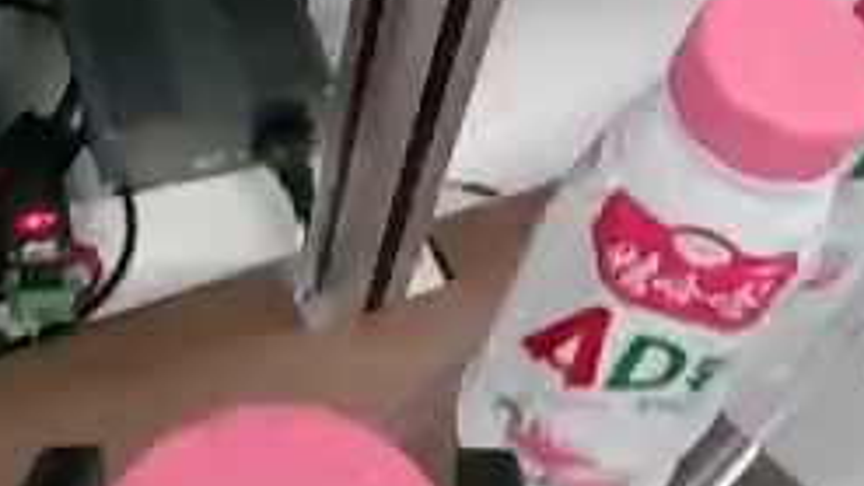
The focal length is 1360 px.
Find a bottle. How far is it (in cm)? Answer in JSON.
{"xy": [680, 229], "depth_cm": 28.5}
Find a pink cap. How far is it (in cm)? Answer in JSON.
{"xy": [774, 75], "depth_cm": 26.4}
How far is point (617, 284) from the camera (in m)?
0.30
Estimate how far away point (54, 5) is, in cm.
69.3
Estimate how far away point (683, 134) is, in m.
0.28
